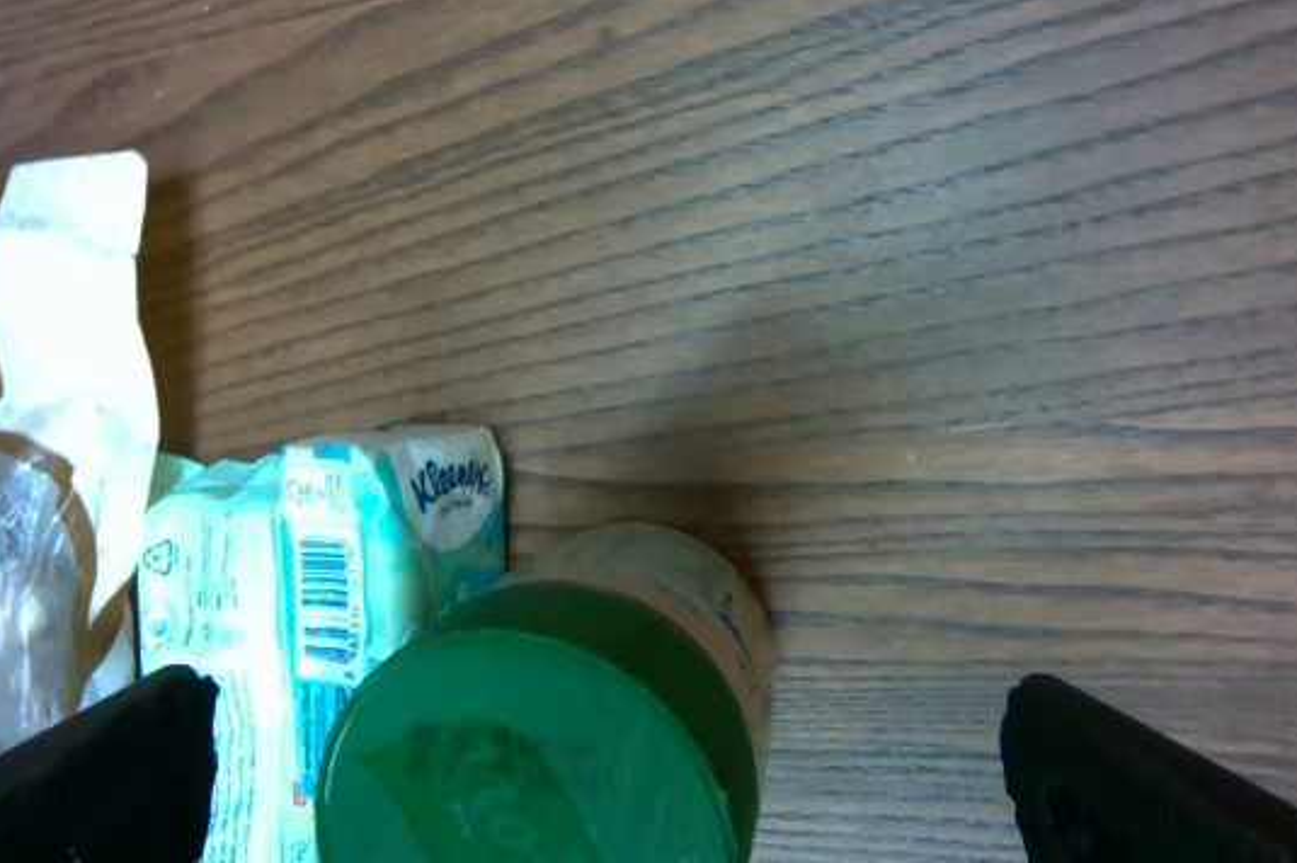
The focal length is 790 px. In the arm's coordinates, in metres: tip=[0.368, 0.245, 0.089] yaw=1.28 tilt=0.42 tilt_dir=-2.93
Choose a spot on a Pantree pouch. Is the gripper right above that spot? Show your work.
Pantree pouch: pixel (8, 386)
Going straight down, the gripper lands at: (656, 654)
Gap right in the image ≈ -0.182 m
Gap up in the image ≈ 0.036 m
Image right, in the arm's axes = (cos(yaw), sin(yaw)) = (cos(1.28), sin(1.28)) = (0.287, 0.958)
Image up, in the arm's axes = (-sin(yaw), cos(yaw)) = (-0.958, 0.287)
Move = gap right * image right + gap up * image up = -0.182 * (0.287, 0.958) + 0.036 * (-0.958, 0.287) = (-0.087, -0.164) m
Target = tip + move = (0.368, 0.245) + (-0.087, -0.164) = (0.281, 0.081) m
Length of the move = sqrt((-0.087)^2 + (-0.164)^2) = 0.186 m
Lined up (within 0.02 m)? 0.186 >= 0.02, so no
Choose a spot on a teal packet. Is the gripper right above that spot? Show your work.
Teal packet: pixel (321, 546)
Going straight down, the gripper lands at: (656, 654)
Gap right in the image ≈ -0.074 m
Gap up in the image ≈ 0.006 m
Image right, in the arm's axes = (cos(yaw), sin(yaw)) = (cos(1.28), sin(1.28)) = (0.287, 0.958)
Image up, in the arm's axes = (-sin(yaw), cos(yaw)) = (-0.958, 0.287)
Move = gap right * image right + gap up * image up = -0.074 * (0.287, 0.958) + 0.006 * (-0.958, 0.287) = (-0.027, -0.069) m
Target = tip + move = (0.368, 0.245) + (-0.027, -0.069) = (0.341, 0.176) m
Length of the move = sqrt((-0.027)^2 + (-0.069)^2) = 0.074 m
Lined up (within 0.02 m)? 0.074 >= 0.02, so no
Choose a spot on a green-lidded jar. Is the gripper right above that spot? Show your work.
Green-lidded jar: pixel (546, 740)
Going straight down, the gripper lands at: (656, 654)
Gap right in the image ≈ -0.014 m
Gap up in the image ≈ -0.010 m
Image right, in the arm's axes = (cos(yaw), sin(yaw)) = (cos(1.28), sin(1.28)) = (0.287, 0.958)
Image up, in the arm's axes = (-sin(yaw), cos(yaw)) = (-0.958, 0.287)
Move = gap right * image right + gap up * image up = -0.014 * (0.287, 0.958) + (-0.010) * (-0.958, 0.287) = (0.006, -0.016) m
Target = tip + move = (0.368, 0.245) + (0.006, -0.016) = (0.374, 0.229) m
Length of the move = sqrt(0.006^2 + (-0.016)^2) = 0.017 m
Lined up (within 0.02 m)? 0.017 < 0.02, so yes
